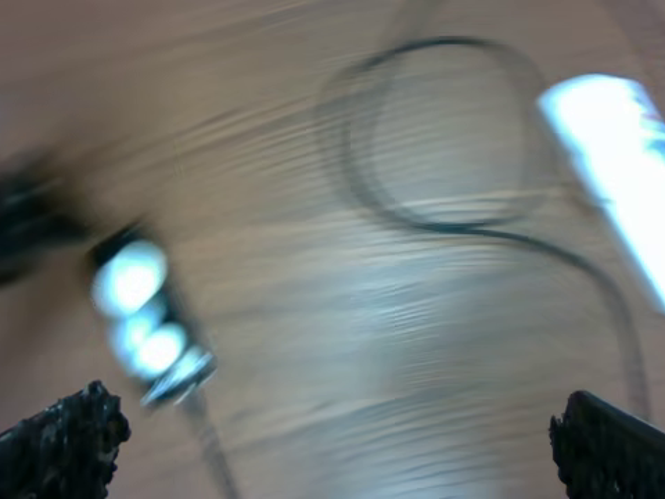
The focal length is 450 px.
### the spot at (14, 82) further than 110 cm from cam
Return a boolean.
false

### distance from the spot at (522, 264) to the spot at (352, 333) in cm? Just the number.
15.9

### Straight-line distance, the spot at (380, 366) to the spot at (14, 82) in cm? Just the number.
48.8

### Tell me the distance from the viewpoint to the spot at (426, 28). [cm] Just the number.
42.9

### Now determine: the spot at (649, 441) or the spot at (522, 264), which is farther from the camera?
spot at (522, 264)

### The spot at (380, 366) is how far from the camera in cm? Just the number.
38.6

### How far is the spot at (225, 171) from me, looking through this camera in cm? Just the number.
43.7

